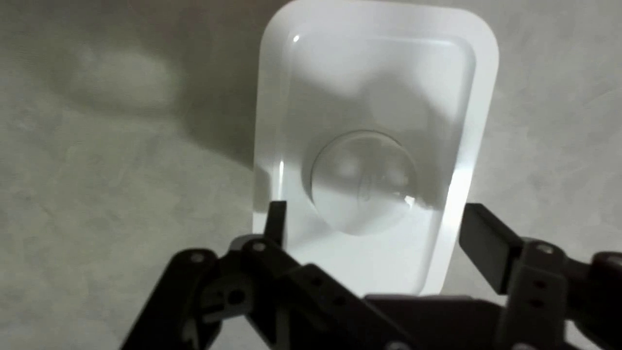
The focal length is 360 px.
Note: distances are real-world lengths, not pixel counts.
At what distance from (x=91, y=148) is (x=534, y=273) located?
0.36m

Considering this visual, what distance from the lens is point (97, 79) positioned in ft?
1.02

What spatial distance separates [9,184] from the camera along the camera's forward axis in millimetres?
344

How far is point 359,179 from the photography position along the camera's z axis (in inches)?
6.79

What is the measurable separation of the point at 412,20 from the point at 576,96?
0.26m

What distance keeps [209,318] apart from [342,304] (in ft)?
0.16

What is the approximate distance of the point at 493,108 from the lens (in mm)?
328

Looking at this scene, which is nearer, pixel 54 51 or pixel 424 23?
pixel 424 23

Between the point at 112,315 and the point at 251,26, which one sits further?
the point at 112,315

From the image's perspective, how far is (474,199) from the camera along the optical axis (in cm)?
35.9

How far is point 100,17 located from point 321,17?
0.23 meters

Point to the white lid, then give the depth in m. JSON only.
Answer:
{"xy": [336, 63], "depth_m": 0.167}

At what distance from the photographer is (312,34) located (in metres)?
0.16

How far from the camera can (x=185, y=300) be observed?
0.09 metres

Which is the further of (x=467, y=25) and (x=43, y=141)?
(x=43, y=141)

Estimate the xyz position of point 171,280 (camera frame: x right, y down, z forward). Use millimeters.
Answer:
(-39, 29, 99)

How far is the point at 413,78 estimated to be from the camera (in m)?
0.17

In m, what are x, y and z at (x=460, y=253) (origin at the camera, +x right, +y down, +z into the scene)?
(0.159, 0.082, 0.382)
